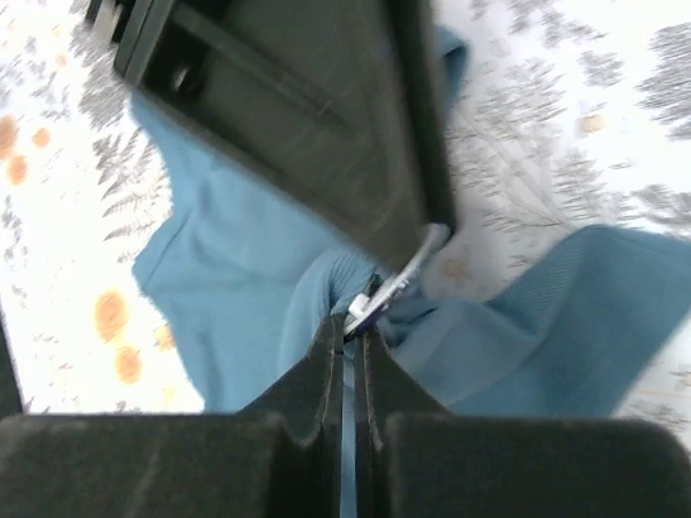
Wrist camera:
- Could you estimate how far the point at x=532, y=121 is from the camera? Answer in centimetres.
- approximately 24.7 cm
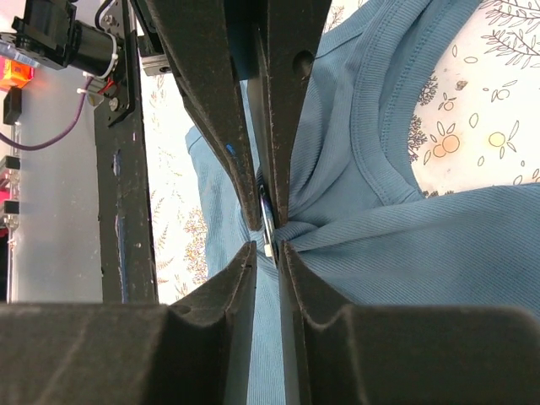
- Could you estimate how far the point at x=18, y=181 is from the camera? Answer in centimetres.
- approximately 75.9 cm
